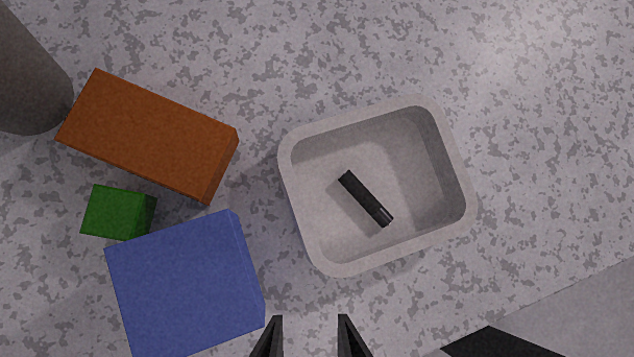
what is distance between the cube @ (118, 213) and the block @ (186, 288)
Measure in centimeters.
6.6 cm
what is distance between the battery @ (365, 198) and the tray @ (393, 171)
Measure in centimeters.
3.3 cm
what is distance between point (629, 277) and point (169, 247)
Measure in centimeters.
123.1 cm
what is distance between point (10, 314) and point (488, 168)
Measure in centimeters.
32.1 cm
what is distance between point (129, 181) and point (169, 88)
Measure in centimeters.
6.7 cm
